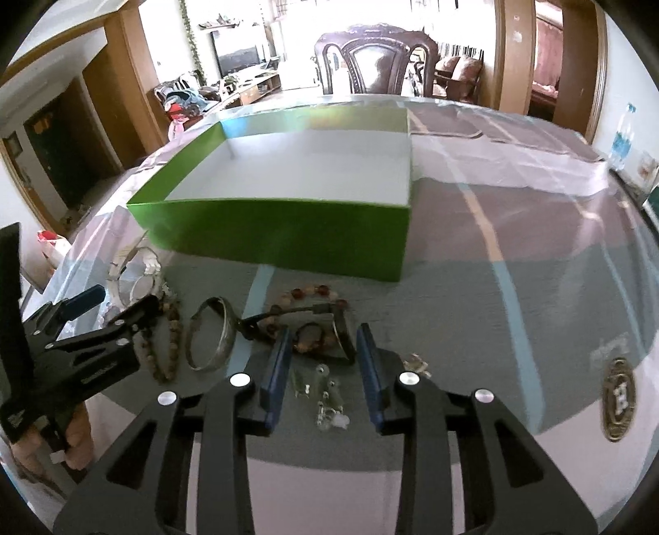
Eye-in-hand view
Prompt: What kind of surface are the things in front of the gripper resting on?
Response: They are on a table covered with a striped, checked cloth in grey, pinkish and blue tones.

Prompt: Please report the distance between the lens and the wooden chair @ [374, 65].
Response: 692 mm

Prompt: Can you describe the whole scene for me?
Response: A wide-angle view looks across a table with a striped cloth, where a green box with a white inside sits behind several bracelets and small trinkets. Black gripper jaws come in from the bottom, with another black gripper and a hand at the left. Behind the table are a carved dark wooden chair, doorways with wooden frames and a bright living area with a TV.

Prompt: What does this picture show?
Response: A black two-jawed gripper reaches toward bracelets and other small jewellery-like items on a cloth-covered table, with an open green box behind them.

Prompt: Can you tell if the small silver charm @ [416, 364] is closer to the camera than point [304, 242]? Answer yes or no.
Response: Yes

